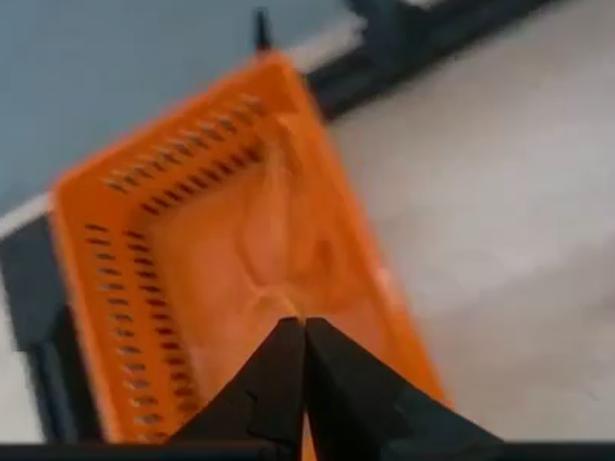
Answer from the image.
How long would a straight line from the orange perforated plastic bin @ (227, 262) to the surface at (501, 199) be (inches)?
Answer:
4.7 inches
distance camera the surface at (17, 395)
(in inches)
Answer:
9.9 inches
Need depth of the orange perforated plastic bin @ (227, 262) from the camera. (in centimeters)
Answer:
23.1 centimeters
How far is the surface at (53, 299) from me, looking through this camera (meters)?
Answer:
0.230 meters
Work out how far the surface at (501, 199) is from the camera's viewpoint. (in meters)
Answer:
0.209 meters
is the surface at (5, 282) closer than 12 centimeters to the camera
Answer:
No
